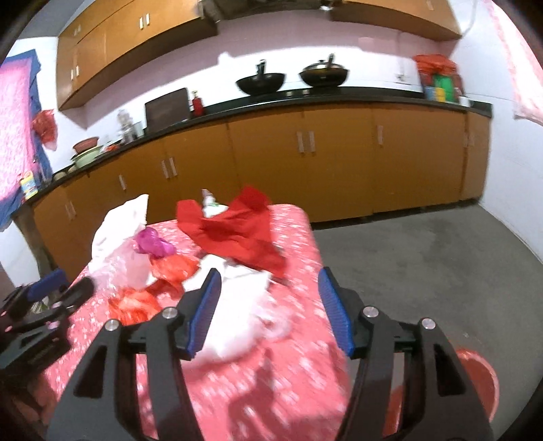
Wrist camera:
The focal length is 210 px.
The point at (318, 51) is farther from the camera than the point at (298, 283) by 88.5 cm.
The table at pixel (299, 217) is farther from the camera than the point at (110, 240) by 21.8 cm.
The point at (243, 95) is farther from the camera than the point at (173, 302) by 109.3 cm.
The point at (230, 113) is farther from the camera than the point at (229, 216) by 64.4 cm.
